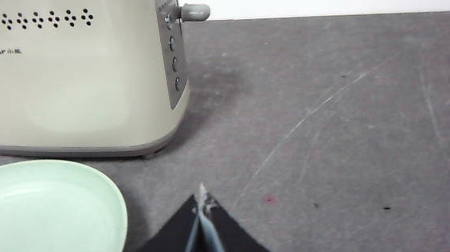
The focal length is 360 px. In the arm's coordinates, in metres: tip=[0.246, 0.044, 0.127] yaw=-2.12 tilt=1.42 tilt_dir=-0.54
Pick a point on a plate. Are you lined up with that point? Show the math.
Plate: pixel (21, 218)
Going straight down, the gripper lands: below the image
Gap right in the image ~ -0.158 m
Gap up in the image ~ 0.125 m
Image right, in the arm's axes = (cos(yaw), sin(yaw)) = (cos(-2.12), sin(-2.12)) = (-0.522, -0.853)
Image up, in the arm's axes = (-sin(yaw), cos(yaw)) = (0.853, -0.522)
Move = gap right * image right + gap up * image up = -0.158 * (-0.522, -0.853) + 0.125 * (0.853, -0.522) = (0.189, 0.070) m
Target = tip + move = (0.246, 0.044) + (0.189, 0.070) = (0.435, 0.114) m
Length of the move = sqrt(0.189**2 + 0.070**2) = 0.202 m
Lined up (within 0.02 m)? 0.202 >= 0.02, so no
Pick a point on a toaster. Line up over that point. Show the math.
Toaster: pixel (64, 63)
Going straight down, the gripper lands: below the image
Gap right in the image ~ -0.114 m
Gap up in the image ~ 0.188 m
Image right, in the arm's axes = (cos(yaw), sin(yaw)) = (cos(-2.12), sin(-2.12)) = (-0.522, -0.853)
Image up, in the arm's axes = (-sin(yaw), cos(yaw)) = (0.853, -0.522)
Move = gap right * image right + gap up * image up = -0.114 * (-0.522, -0.853) + 0.188 * (0.853, -0.522) = (0.220, -0.001) m
Target = tip + move = (0.246, 0.044) + (0.220, -0.001) = (0.466, 0.043) m
Length of the move = sqrt(0.220**2 + (-0.001)**2) = 0.220 m
Lined up to begin with (within 0.02 m)? 0.220 >= 0.02, so no
